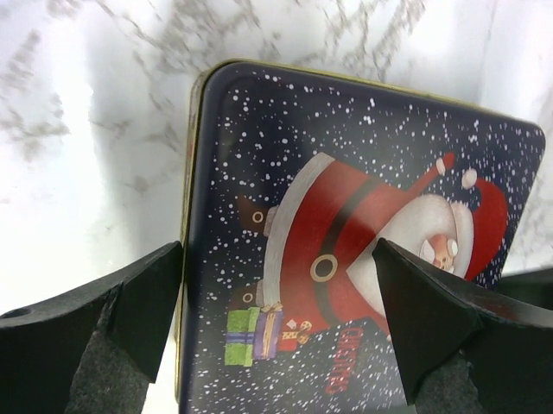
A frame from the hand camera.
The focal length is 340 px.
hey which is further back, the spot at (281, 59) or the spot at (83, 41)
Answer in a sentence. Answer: It would be the spot at (281, 59).
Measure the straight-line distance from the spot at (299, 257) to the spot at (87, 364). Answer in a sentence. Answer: I'd say 82 mm.
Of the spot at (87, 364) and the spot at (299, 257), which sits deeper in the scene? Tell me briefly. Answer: the spot at (299, 257)
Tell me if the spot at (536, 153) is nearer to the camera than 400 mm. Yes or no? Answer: yes
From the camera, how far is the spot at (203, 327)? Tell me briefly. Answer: Roughly 136 mm from the viewpoint.
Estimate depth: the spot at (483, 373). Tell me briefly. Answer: Approximately 70 mm.
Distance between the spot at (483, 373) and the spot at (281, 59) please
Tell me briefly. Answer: Looks like 156 mm.
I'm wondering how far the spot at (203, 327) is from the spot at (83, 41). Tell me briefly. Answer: 130 mm
